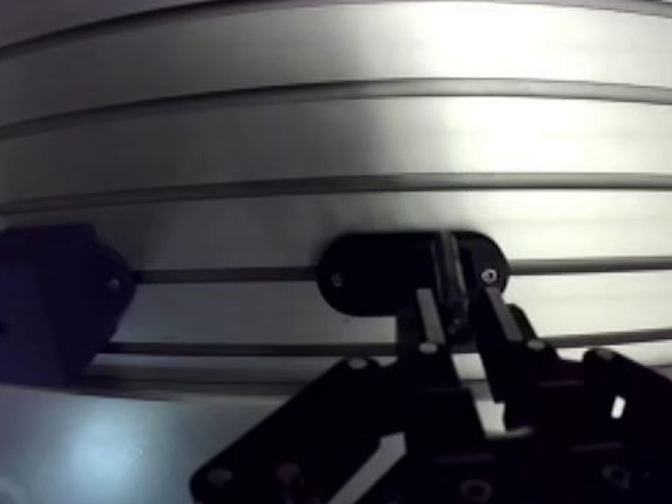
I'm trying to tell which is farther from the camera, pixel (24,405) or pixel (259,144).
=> pixel (24,405)
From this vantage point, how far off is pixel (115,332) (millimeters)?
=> 324 mm
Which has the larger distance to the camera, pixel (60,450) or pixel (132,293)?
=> pixel (60,450)
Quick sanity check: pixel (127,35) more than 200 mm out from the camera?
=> yes
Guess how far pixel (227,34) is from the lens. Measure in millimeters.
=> 259 mm
